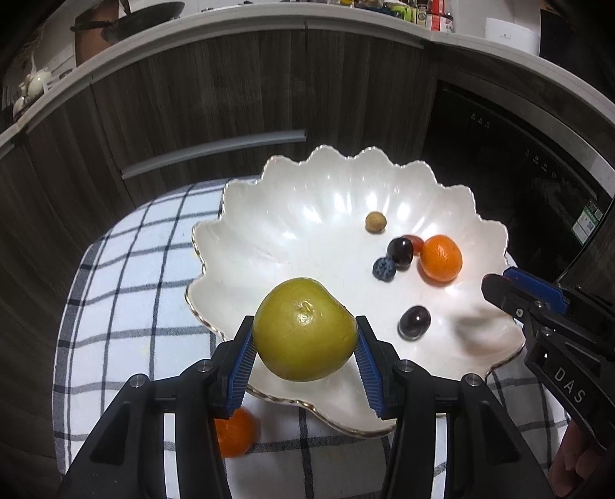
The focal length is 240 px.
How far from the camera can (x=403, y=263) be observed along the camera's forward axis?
0.211 metres

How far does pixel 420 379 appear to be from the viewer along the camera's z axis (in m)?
0.063

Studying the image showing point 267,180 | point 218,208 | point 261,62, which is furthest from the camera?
point 261,62

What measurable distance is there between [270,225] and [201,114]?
0.493m

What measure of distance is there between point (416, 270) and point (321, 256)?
9.8cm

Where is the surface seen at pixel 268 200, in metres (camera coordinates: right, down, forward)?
(-0.038, -0.064, 0.237)

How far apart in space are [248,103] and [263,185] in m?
0.442

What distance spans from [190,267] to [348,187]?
199 mm

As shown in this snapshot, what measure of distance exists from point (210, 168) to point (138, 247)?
457 millimetres

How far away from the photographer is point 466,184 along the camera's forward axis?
53.0cm

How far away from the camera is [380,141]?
2.197 feet

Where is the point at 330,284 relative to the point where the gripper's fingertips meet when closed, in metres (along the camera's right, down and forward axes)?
(0.023, -0.014, 0.083)

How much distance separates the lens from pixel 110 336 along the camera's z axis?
16.9 cm

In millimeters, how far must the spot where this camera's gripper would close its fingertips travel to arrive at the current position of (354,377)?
64

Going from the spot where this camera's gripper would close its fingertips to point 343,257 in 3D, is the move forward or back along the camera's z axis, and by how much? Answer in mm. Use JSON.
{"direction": "forward", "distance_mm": 103}

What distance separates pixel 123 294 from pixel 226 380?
0.220 meters

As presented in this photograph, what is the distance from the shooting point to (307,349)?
84mm

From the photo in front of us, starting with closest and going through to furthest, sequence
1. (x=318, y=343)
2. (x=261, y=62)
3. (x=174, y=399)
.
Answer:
(x=174, y=399), (x=318, y=343), (x=261, y=62)

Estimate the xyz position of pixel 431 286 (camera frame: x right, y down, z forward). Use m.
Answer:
(0.122, 0.024, 0.206)

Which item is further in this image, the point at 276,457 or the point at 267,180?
the point at 267,180

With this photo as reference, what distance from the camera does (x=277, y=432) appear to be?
13.7 centimetres

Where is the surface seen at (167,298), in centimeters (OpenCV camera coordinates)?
(-13.6, 3.6, 20.4)

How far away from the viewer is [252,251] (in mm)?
217

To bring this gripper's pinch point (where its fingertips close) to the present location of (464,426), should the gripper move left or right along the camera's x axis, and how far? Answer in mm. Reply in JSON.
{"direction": "right", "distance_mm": 47}

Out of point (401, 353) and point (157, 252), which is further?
point (157, 252)

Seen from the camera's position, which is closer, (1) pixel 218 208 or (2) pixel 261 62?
(1) pixel 218 208

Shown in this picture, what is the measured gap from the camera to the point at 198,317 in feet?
0.416
